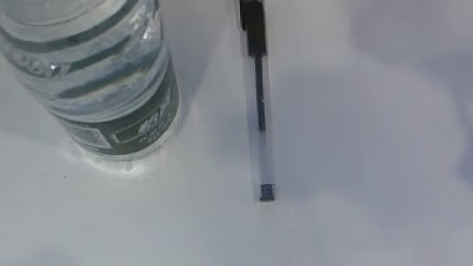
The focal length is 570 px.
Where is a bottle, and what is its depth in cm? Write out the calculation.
Location: (76, 26)
Endpoints: (12, 66), (163, 31)
Size in the image = √((163 − 12)² + (66 − 31)²) = 155 px
Actual size ≈ 5.4 cm
Distance = focal length × actual size ÷ size in the image = 570 × 5.4 ÷ 155 = 19.9 cm
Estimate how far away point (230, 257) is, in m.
0.311
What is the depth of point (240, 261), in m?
0.312
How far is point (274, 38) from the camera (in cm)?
33.2
